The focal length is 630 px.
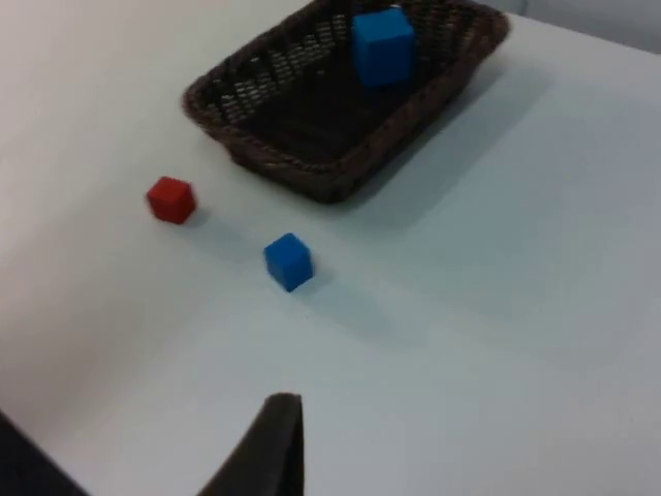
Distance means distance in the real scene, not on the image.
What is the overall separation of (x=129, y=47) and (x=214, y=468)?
0.553 meters

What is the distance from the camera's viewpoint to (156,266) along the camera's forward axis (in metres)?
0.527

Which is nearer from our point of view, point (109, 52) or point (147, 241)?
point (147, 241)

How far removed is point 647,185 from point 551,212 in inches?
3.61

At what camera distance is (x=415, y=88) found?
2.112 feet

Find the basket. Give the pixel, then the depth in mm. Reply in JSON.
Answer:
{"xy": [311, 176], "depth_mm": 500}

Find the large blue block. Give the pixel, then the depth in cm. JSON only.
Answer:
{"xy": [384, 45], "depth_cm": 60.9}

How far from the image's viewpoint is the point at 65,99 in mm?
696

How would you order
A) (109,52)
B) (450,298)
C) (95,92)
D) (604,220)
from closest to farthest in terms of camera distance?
(450,298) → (604,220) → (95,92) → (109,52)

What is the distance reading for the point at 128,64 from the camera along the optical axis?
735 millimetres

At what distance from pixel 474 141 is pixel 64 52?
501mm

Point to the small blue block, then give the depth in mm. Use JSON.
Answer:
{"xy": [289, 259], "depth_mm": 481}

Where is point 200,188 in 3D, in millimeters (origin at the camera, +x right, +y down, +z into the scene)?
(-120, -72, 587)

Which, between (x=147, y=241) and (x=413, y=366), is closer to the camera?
(x=413, y=366)

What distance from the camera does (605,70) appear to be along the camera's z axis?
66.5 cm

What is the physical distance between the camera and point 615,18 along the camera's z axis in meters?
0.716

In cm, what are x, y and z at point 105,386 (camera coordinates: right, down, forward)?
(-16.0, 8.7, 45.4)

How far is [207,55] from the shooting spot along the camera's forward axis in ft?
2.416

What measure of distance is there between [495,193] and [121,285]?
32.8 cm

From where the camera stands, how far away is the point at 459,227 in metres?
0.533
